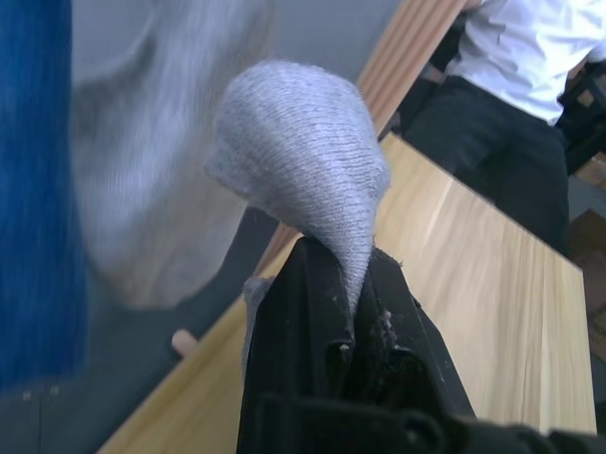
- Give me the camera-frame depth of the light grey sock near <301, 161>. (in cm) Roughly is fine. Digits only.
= 7
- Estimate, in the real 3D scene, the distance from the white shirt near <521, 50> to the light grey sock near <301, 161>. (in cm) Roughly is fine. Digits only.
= 112
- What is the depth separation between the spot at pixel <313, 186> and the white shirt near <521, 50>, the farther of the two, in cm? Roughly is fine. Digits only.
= 89
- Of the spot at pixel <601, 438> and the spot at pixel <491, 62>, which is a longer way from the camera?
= spot at pixel <491, 62>
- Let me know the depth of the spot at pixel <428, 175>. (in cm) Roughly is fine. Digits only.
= 41
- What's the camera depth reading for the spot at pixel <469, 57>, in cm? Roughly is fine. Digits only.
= 104
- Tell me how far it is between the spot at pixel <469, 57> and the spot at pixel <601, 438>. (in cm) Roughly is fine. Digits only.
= 117
